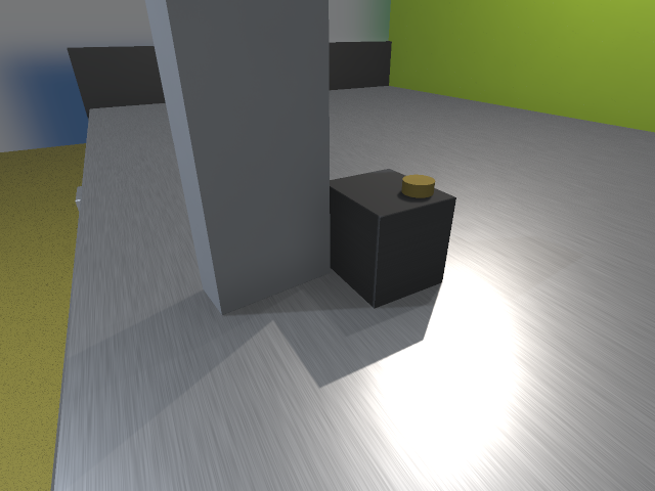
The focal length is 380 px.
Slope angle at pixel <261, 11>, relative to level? ~90°
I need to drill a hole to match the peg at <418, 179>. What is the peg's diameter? ~1 in
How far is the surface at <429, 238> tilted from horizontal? ~90°
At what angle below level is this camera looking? ~29°
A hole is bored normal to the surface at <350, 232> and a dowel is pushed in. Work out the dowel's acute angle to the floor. ~0°
